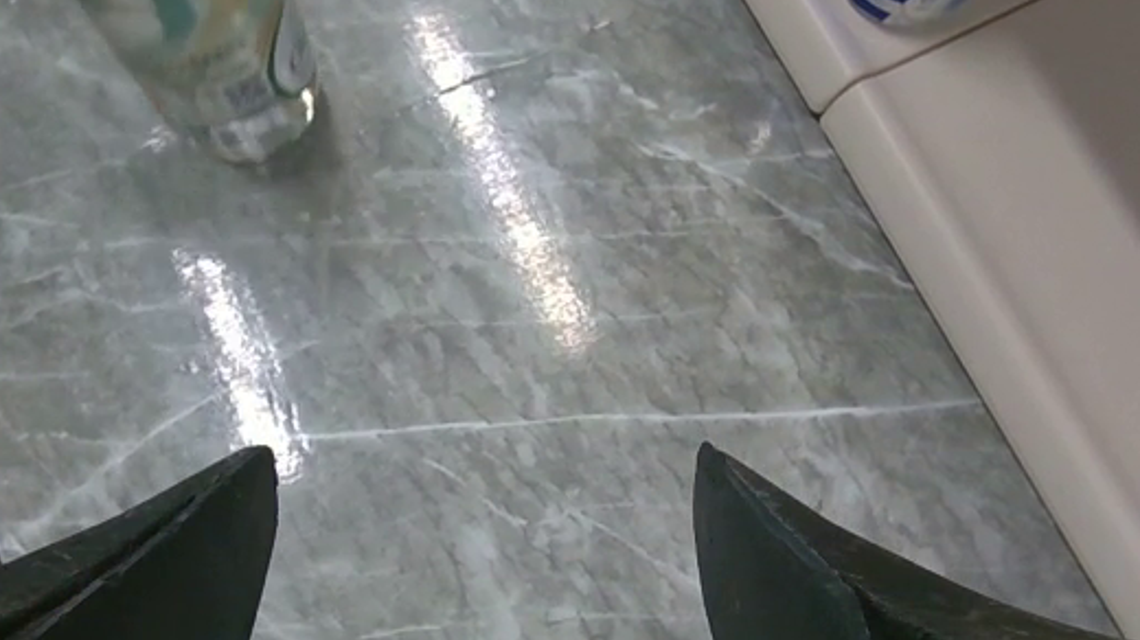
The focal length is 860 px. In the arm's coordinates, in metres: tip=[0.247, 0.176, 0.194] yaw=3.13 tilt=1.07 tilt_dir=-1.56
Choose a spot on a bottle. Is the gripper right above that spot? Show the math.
Bottle: pixel (202, 27)
Going straight down, the gripper lands at: (516, 506)
Offset right in the picture ≈ -0.092 m
Offset up in the picture ≈ 0.140 m
Picture right, in the arm's axes = (cos(yaw), sin(yaw)) = (cos(3.13), sin(3.13)) = (-1.000, 0.012)
Picture up, in the arm's axes = (-sin(yaw), cos(yaw)) = (-0.012, -1.000)
Move = offset right * picture right + offset up * picture up = -0.092 * (-1.000, 0.012) + 0.140 * (-0.012, -1.000) = (0.090, -0.141) m
New position = tip + move = (0.247, 0.176) + (0.090, -0.141) = (0.337, 0.035) m
Distance to move = sqrt(0.090^2 + (-0.141)^2) = 0.167 m
Lined up (within 0.02 m)? 0.167 >= 0.02, so no
